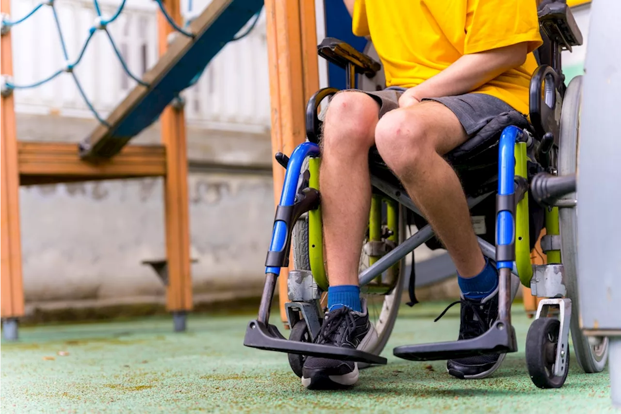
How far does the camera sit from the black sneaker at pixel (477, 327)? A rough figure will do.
2.2 m.
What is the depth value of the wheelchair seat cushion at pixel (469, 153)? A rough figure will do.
2.1 m.
